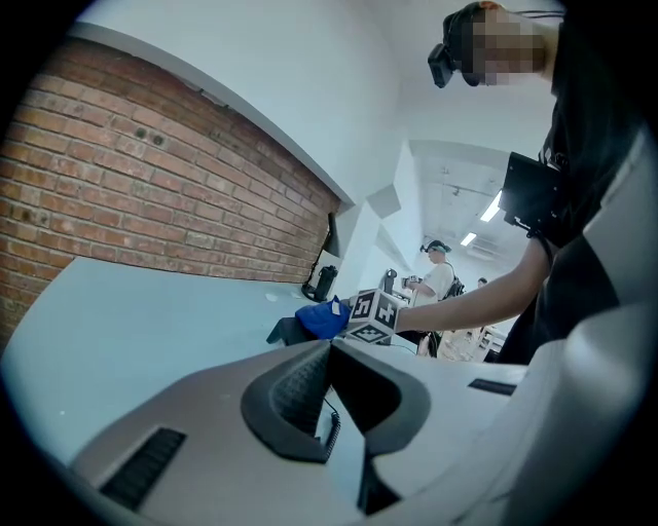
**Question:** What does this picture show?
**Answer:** It shows a gripper's view of a pale table by a brick wall, with a person wearing head gear reaching over it and others in the background.

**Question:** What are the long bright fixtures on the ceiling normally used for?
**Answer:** They are used to light the room.

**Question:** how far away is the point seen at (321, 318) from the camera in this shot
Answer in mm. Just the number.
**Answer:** 324

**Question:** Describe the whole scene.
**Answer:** A fisheye view looks past dark gripper jaws over a pale table beside a brick wall. A person in dark clothes, wearing a head-mounted device, stands on the right and reaches out next to a bunched blue item and a cube with black and white patterns. Behind them is a white room with ceiling lights and other people.

